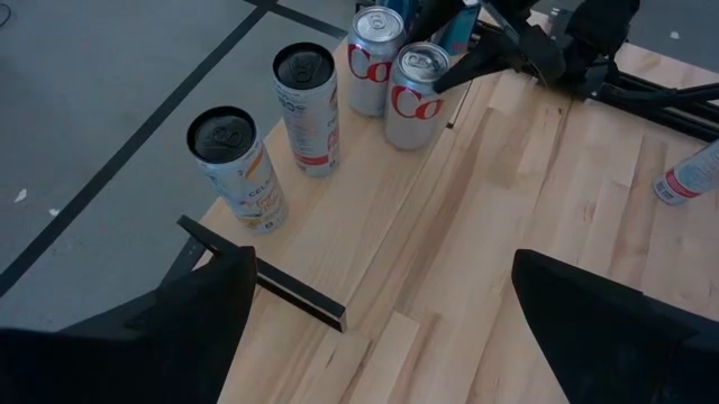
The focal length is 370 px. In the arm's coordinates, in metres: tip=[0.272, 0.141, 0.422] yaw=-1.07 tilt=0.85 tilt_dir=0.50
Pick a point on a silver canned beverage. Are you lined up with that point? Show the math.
Silver canned beverage: at (378, 37)
Where the gripper would land if it went straight down: (369, 373)
Gap right in the image ≈ 0.005 m
Gap up in the image ≈ 0.298 m
Image right, in the arm's axes = (cos(yaw), sin(yaw)) = (cos(-1.07), sin(-1.07)) = (0.480, -0.877)
Image up, in the arm's axes = (-sin(yaw), cos(yaw)) = (0.877, 0.480)
Move = gap right × image right + gap up × image up = 0.005 × (0.480, -0.877) + 0.298 × (0.877, 0.480) = (0.264, 0.139) m
New position = tip + move = (0.272, 0.141) + (0.264, 0.139) = (0.536, 0.280) m
Length of the move = √(0.264² + 0.139²) = 0.298 m
Lined up (within 0.02 m)? 0.298 ≥ 0.02, so no
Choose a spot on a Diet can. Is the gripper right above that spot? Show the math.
Diet can: at (420, 66)
Where the gripper would land if it went straight down: (369, 373)
Gap right in the image ≈ 0.049 m
Gap up in the image ≈ 0.266 m
Image right, in the arm's axes = (cos(yaw), sin(yaw)) = (cos(-1.07), sin(-1.07)) = (0.480, -0.877)
Image up, in the arm's axes = (-sin(yaw), cos(yaw)) = (0.877, 0.480)
Move = gap right × image right + gap up × image up = 0.049 × (0.480, -0.877) + 0.266 × (0.877, 0.480) = (0.257, 0.085) m
New position = tip + move = (0.272, 0.141) + (0.257, 0.085) = (0.529, 0.226) m
Length of the move = √(0.257² + 0.085²) = 0.271 m
Lined up (within 0.02 m)? 0.271 ≥ 0.02, so no
